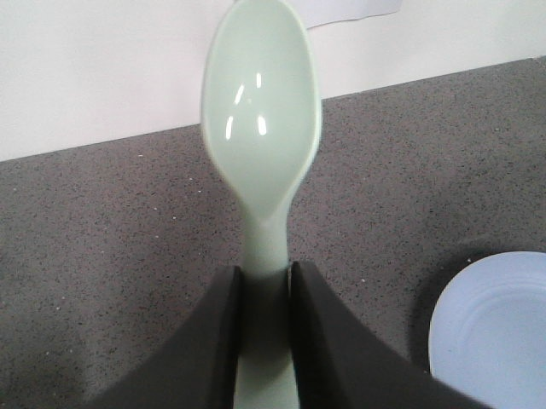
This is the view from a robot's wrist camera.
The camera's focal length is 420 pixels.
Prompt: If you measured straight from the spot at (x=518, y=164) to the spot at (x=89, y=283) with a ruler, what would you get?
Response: about 48.6 cm

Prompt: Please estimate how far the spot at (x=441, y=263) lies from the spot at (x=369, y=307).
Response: about 8.9 cm

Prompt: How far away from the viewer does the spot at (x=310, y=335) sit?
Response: about 8.6 cm

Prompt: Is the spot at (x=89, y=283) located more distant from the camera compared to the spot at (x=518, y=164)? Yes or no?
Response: no

